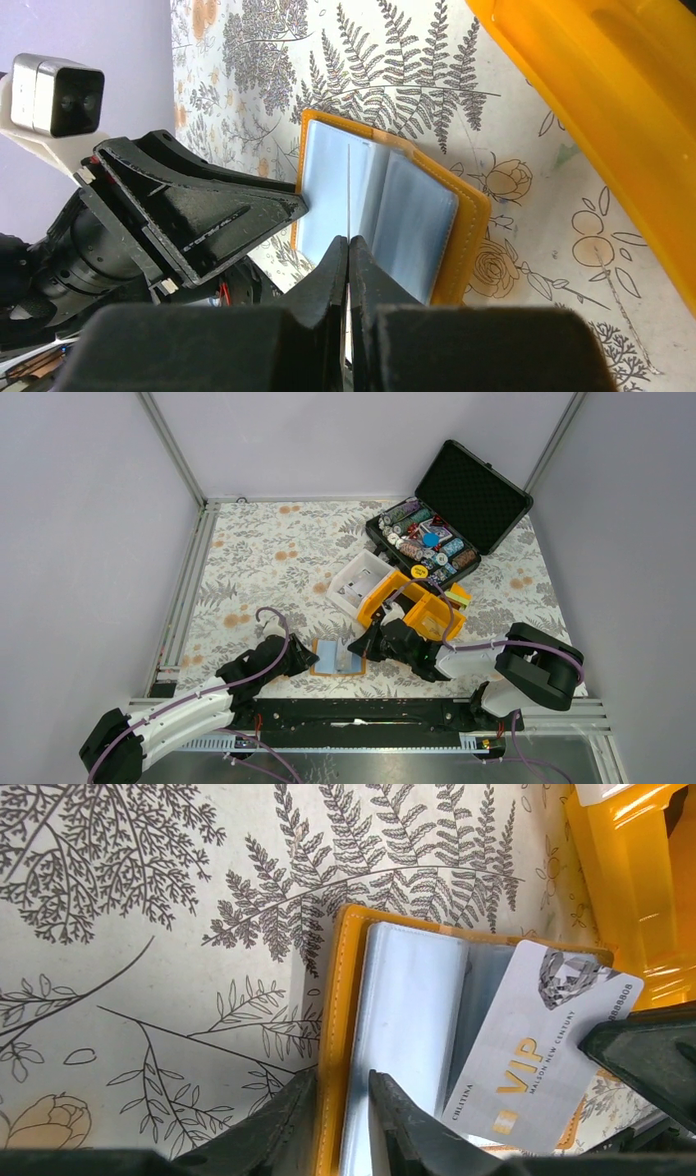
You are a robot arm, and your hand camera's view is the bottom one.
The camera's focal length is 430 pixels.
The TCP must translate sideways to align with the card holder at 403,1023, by 22 mm to the right.
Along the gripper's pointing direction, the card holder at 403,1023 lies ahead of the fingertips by 19 mm.
